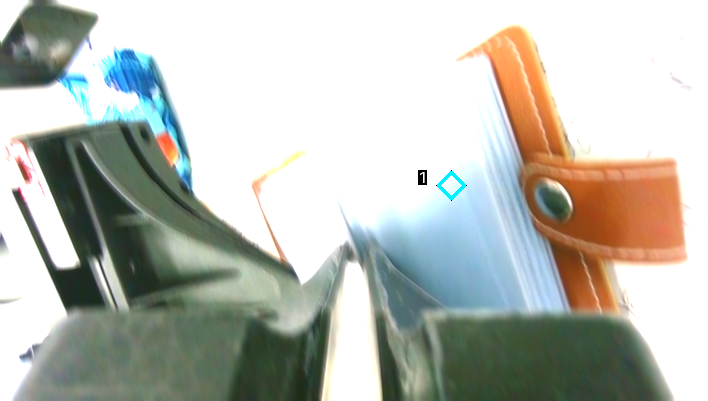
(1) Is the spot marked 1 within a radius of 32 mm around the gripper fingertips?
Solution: Nope.
